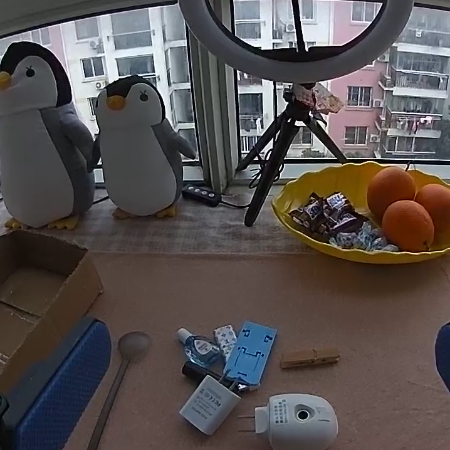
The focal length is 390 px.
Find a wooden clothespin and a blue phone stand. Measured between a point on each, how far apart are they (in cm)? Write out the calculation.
Wooden clothespin: pixel (309, 359), depth ≈ 37.1 cm
Blue phone stand: pixel (249, 352), depth ≈ 37.7 cm
Gap in the image plane ≈ 6.2 cm
Depth gap = 37.7 - 37.1 = 0.6 cm
Straight-line distance = sqrt(gap in the image plane^2 + depth gap^2) = sqrt(6.2^2 + 0.6^2) = 6.2 cm
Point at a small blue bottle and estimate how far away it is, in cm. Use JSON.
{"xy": [200, 348], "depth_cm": 37.6}
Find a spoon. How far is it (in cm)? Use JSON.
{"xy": [116, 386], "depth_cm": 34.7}
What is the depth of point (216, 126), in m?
0.583
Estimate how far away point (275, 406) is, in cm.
28.9
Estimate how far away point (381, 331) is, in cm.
40.9
